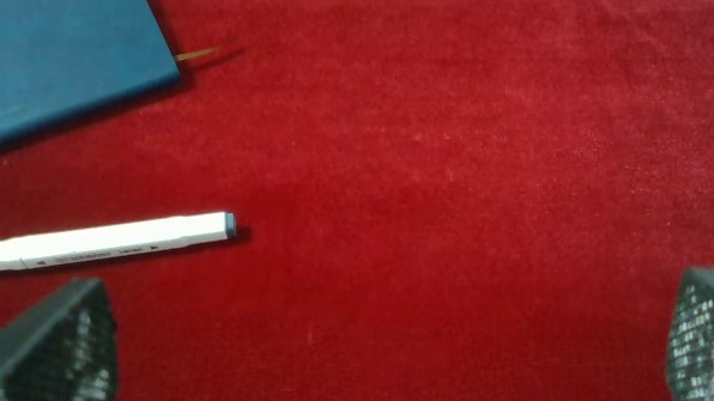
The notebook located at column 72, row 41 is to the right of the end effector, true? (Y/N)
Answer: N.
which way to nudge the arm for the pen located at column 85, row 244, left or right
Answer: Left.
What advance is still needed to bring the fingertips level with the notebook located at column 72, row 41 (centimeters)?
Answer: 39.7 cm.
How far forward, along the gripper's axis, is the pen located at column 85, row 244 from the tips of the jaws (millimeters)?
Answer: 253 mm.
